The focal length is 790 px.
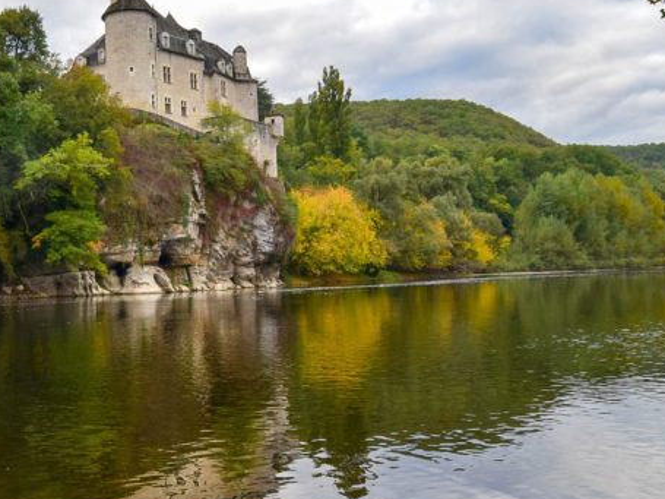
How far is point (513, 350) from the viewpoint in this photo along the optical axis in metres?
25.7

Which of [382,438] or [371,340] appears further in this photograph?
[371,340]

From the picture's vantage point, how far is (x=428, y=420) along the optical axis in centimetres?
1521

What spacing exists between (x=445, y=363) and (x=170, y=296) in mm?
46357

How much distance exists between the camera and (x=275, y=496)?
34.6 feet

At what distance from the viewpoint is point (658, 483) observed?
10962 mm

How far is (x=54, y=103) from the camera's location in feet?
217

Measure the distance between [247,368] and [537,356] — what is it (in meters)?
8.93

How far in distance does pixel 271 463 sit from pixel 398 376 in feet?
28.2

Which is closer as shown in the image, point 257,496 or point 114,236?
point 257,496

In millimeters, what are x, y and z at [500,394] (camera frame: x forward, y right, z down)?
(17878, 3827, 3295)

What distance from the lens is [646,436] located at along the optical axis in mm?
13778

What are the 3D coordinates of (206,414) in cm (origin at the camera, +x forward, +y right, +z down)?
(1591, -254, 334)

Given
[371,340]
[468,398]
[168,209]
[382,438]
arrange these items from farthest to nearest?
[168,209]
[371,340]
[468,398]
[382,438]

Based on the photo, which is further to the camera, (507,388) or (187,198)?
(187,198)

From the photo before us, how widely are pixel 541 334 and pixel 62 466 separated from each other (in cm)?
2184

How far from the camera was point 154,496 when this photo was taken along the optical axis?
34.7 feet

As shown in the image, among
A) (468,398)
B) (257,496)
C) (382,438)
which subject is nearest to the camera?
(257,496)

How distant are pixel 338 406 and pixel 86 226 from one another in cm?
4775

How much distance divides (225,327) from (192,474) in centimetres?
2363

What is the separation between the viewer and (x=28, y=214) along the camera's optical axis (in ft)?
205

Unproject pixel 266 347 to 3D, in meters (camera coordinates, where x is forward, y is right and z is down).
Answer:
(27.11, -2.26, 3.37)

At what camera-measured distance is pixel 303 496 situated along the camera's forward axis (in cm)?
1057
